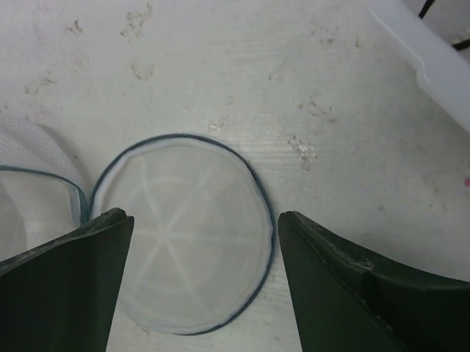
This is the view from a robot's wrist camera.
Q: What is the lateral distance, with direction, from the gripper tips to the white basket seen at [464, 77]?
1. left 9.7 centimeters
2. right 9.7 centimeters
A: 2.
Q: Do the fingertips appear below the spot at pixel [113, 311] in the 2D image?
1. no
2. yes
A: 1.
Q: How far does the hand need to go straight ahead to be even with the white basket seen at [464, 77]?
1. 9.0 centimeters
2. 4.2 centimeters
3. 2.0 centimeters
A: 3.
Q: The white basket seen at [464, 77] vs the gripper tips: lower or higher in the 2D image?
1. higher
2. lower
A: 1.
